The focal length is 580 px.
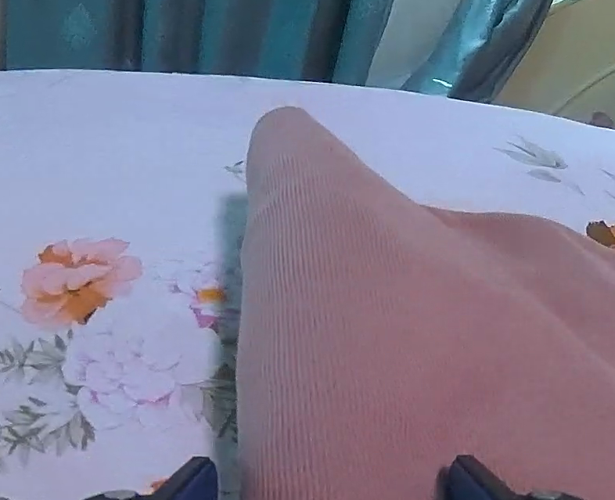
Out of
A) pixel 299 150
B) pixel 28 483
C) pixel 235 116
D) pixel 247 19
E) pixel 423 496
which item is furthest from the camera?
pixel 247 19

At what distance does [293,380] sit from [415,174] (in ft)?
0.845

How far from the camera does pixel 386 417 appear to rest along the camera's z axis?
0.521 ft

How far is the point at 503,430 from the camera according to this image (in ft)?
0.543

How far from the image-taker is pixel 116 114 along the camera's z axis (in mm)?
401

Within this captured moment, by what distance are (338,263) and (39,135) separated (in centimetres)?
26.2

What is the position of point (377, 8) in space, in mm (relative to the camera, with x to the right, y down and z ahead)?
(137, -504, 1125)

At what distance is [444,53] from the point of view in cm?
127.4

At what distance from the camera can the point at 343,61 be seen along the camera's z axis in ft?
3.941

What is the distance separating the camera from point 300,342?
0.584 ft

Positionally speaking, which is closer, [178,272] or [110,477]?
[110,477]

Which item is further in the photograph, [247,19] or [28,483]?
[247,19]

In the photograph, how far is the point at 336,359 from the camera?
173 millimetres

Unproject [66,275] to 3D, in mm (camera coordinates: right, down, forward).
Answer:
(-112, 9, 253)

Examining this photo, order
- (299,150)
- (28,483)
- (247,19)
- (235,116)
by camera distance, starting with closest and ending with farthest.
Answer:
(28,483), (299,150), (235,116), (247,19)

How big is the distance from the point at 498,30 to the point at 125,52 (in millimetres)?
808

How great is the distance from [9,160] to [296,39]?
950 mm

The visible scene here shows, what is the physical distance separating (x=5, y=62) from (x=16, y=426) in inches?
48.55

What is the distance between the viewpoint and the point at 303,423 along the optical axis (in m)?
0.155

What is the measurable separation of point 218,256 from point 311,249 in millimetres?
88

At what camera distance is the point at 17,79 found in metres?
0.437

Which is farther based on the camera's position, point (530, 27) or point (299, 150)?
point (530, 27)

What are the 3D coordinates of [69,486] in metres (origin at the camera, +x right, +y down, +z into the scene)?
(-0.080, 0.075, 0.169)
